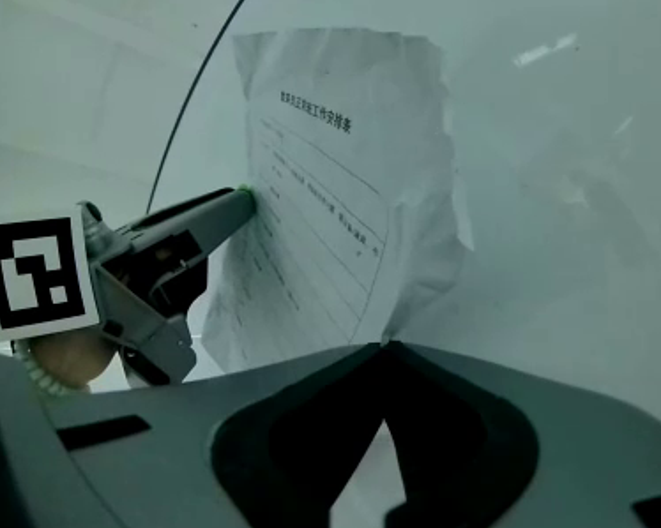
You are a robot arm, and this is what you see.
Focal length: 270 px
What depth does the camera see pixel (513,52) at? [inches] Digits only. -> 2.9
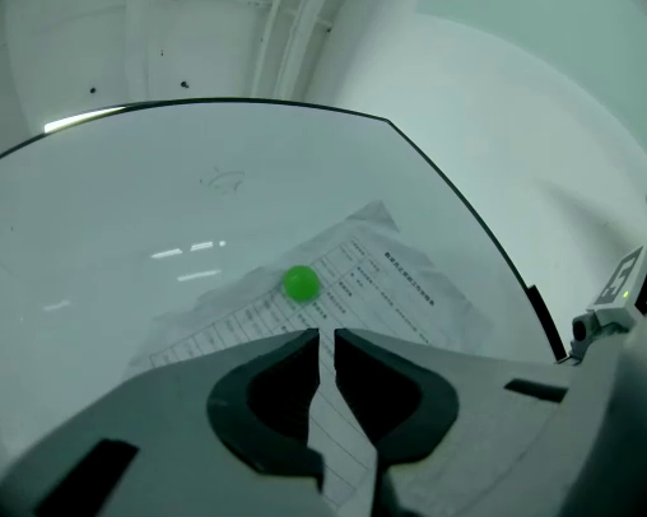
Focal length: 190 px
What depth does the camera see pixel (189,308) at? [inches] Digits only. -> 5.1
